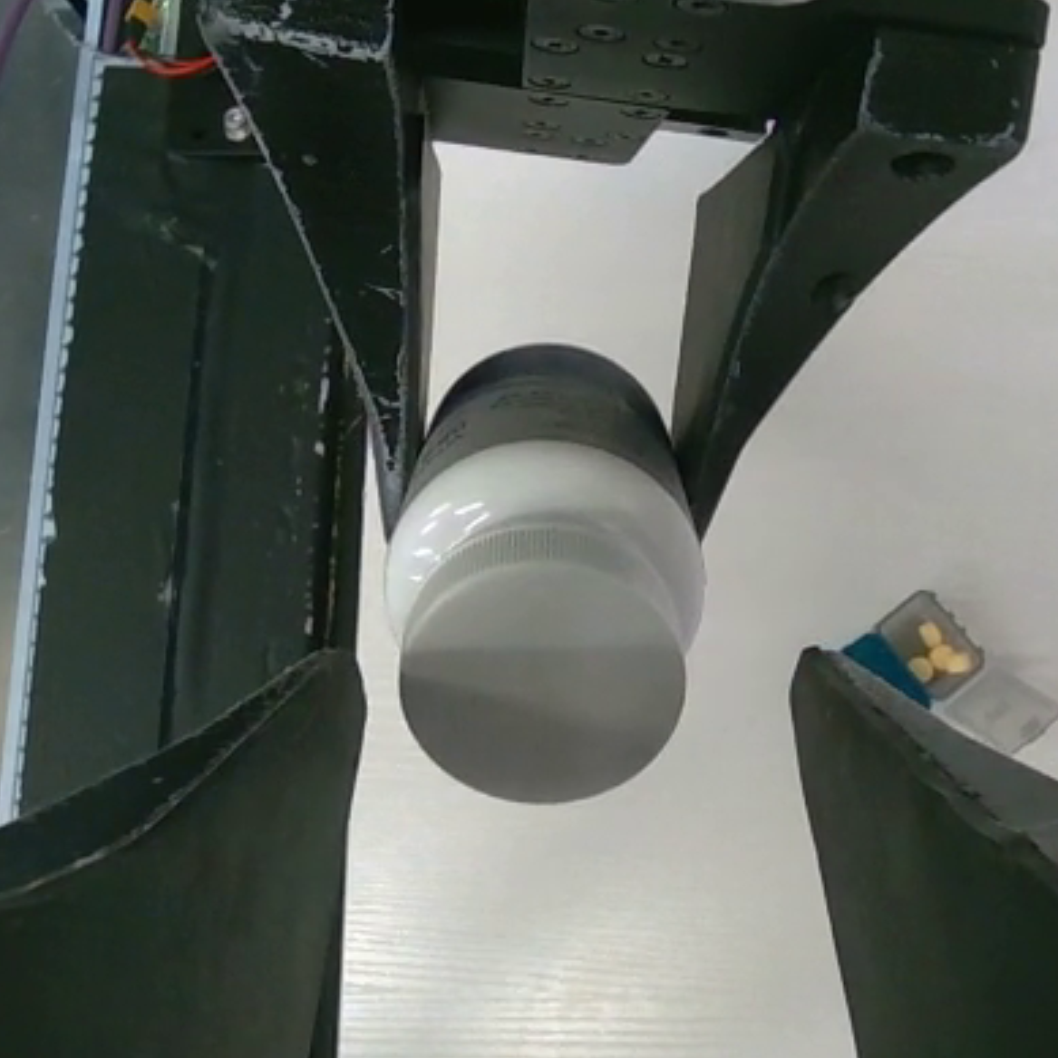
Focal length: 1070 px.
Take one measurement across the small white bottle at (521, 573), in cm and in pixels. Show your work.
Physical span ≈ 4.9 cm
Endpoints: (387, 573), (703, 573)
Span in the image = 703 - 387 = 316 px
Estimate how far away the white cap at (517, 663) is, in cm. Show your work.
Physical span ≈ 3.8 cm
Endpoints: (401, 663), (684, 663)
Span in the image = 684 - 401 = 283 px
Depth = focal length × physical span / span in the image = 1070 × 3.8 / 283 = 14.4 cm
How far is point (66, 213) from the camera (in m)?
0.481
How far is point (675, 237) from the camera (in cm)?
46.9
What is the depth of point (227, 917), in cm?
9.5
